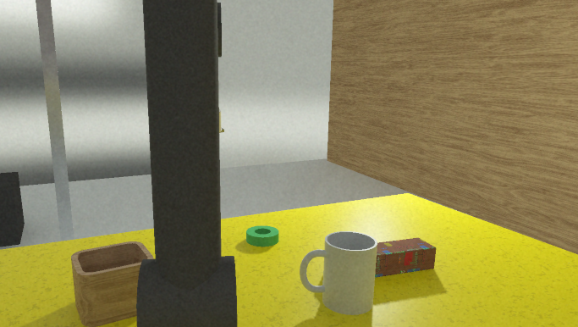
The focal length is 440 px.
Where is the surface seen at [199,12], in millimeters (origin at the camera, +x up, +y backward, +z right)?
(122, -355, -73)

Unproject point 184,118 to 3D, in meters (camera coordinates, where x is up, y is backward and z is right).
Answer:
(0.038, -0.364, -0.087)

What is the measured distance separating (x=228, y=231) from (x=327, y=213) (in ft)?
0.844

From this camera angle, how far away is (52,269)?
0.716 m

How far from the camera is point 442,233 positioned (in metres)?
0.937

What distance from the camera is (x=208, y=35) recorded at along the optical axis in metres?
0.366

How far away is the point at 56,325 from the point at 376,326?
423 millimetres

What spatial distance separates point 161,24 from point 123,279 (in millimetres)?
364

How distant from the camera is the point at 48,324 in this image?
0.562 meters

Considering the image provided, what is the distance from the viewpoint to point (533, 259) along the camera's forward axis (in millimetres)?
819

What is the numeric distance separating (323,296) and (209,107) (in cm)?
37.6

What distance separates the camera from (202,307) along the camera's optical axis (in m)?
0.390

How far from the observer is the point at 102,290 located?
0.558m

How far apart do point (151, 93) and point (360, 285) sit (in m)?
0.391

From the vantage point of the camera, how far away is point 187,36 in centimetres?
35.3

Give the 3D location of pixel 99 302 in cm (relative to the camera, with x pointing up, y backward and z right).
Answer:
(-18.1, -55.8, -24.7)

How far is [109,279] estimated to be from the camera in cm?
56.0

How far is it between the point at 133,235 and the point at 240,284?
30.4cm

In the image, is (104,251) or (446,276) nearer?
(104,251)
